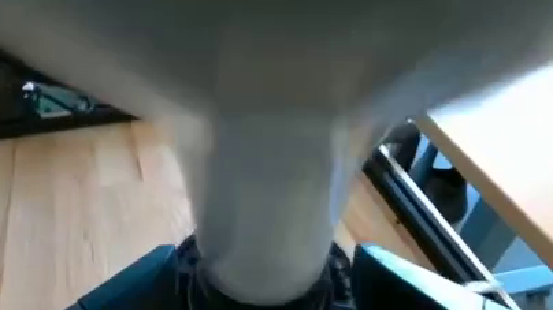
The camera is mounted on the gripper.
> In your own frame, how far and which ways do you need to move to touch the lightbulb at (259, 145)? Answer in a sentence.
Seen from the gripper's frame, the fingertips reach the lightbulb at (259, 145) by moving 0.005 m to the left, 0.037 m up and 0.029 m back.
